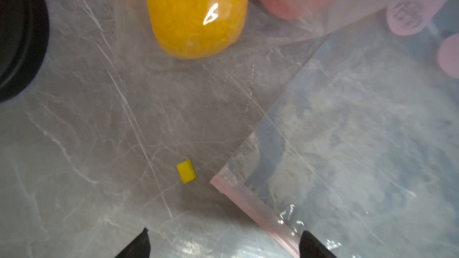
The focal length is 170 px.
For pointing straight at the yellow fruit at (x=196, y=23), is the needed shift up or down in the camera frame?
up
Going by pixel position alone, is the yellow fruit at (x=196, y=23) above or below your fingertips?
above
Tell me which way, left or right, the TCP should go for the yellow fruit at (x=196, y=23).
left
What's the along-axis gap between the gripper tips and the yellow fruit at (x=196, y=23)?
4.6 cm
